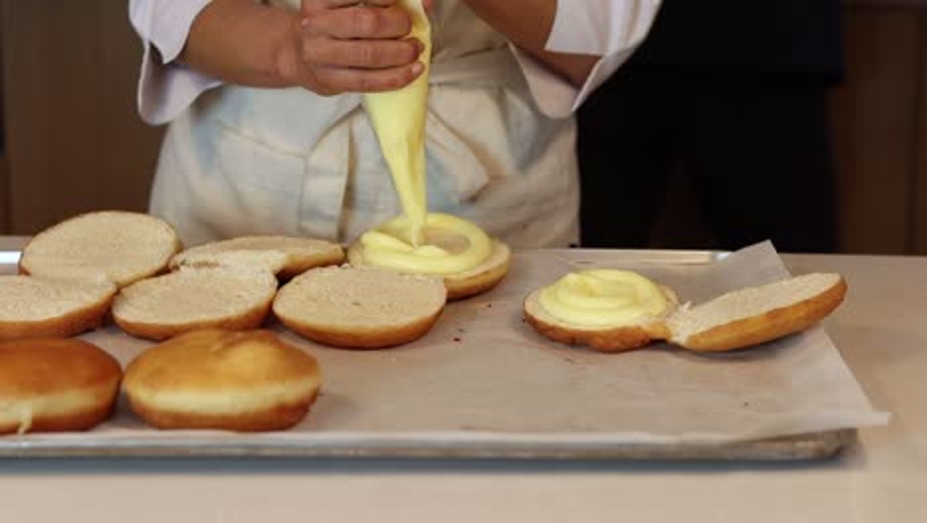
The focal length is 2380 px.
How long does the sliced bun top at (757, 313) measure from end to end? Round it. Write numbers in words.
ten centimetres
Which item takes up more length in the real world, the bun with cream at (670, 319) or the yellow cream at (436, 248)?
the bun with cream
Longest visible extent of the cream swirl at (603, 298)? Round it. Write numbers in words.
seven centimetres
